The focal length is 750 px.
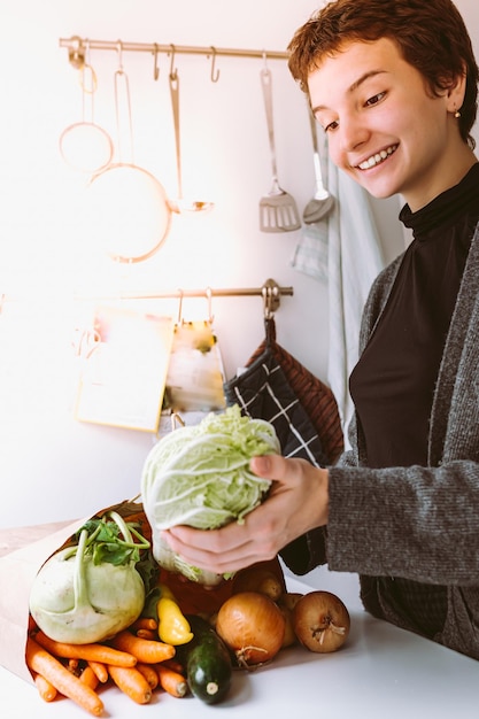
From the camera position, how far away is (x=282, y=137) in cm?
209

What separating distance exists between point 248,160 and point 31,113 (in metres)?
0.58

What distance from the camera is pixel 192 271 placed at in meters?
2.02

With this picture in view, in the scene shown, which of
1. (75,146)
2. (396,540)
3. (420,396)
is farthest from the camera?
(75,146)

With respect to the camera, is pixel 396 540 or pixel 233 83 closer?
pixel 396 540

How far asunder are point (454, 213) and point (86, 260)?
1084mm

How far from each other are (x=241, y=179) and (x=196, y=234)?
20 cm

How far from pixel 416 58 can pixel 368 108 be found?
0.09 m

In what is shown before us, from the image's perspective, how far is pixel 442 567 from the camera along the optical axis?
0.80 m

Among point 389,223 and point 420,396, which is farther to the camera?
point 389,223

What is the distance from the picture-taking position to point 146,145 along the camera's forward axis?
6.44 ft

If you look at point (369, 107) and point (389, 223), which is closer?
point (369, 107)

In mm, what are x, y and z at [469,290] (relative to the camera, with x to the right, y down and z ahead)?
(294, -89, 955)

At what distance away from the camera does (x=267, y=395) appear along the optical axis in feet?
6.47

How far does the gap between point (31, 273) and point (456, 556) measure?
141cm

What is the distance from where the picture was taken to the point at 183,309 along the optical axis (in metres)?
2.02

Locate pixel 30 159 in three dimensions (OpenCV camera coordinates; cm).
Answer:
(-53, -51, 188)

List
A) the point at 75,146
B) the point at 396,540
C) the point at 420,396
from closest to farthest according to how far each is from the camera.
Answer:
the point at 396,540, the point at 420,396, the point at 75,146

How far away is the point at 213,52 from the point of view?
1.93 metres

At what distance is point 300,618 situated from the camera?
0.98 m

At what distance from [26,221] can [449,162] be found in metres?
1.15

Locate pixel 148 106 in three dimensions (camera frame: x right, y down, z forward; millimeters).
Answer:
(-238, -664, 1957)

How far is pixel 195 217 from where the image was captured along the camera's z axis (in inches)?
79.5
